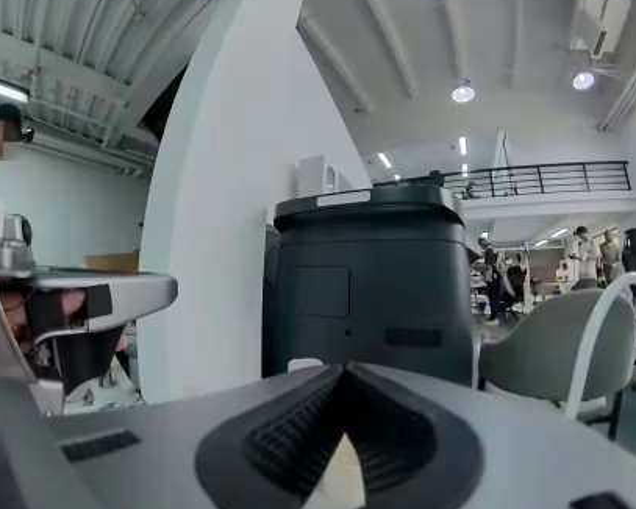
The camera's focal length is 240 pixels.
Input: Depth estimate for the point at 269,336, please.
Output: 64.4cm.
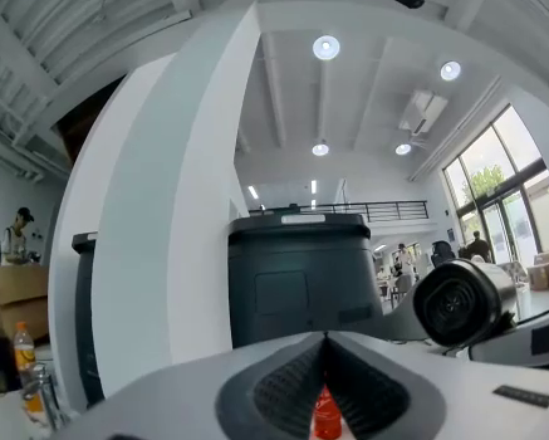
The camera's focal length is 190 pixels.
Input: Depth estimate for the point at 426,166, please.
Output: 485.8cm.
